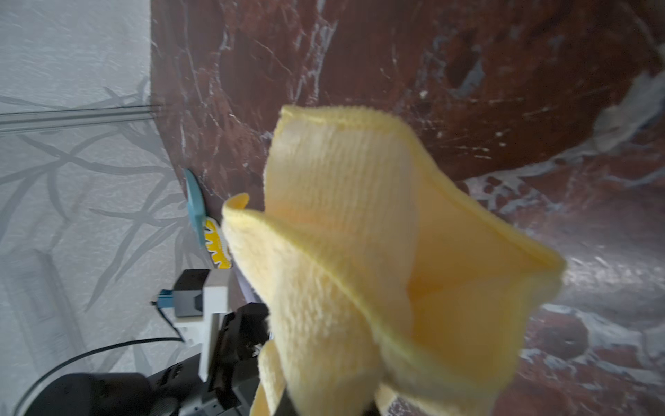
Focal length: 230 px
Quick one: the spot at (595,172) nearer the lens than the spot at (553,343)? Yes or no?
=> Yes
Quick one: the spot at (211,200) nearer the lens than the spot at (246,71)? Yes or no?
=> No
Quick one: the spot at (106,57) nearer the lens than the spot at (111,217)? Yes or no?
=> Yes
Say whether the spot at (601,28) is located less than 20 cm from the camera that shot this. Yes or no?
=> Yes
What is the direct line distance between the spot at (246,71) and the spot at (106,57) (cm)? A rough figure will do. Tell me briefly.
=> Roughly 52 cm.
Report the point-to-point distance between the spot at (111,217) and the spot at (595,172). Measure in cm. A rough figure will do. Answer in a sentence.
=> It's about 93 cm.
